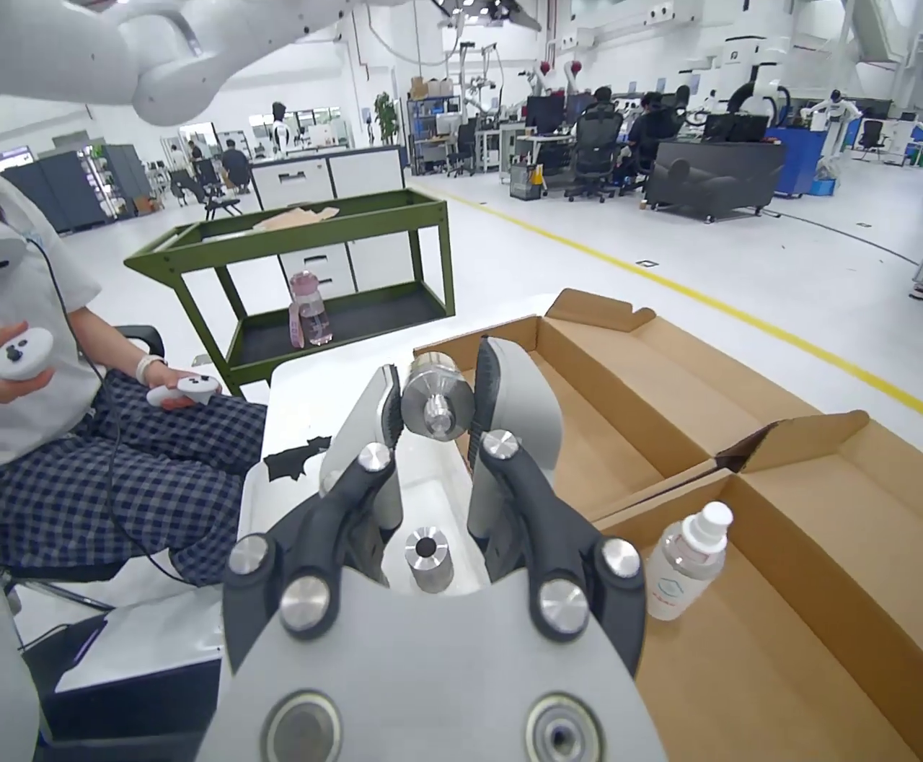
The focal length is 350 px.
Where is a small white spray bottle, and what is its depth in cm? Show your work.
Location: (682, 571)
Endpoints: (661, 536), (712, 581)
Span in the image = √((712 − 661)² + (581 − 536)²) = 68 px
Real span ≈ 4.1 cm
Depth = focal length × real span / span in the image = 350 × 4.1 / 68 = 21.1 cm
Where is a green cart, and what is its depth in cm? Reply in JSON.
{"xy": [303, 238], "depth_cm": 79.5}
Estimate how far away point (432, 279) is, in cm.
254.3
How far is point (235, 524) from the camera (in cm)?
55.6
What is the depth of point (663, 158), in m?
3.340
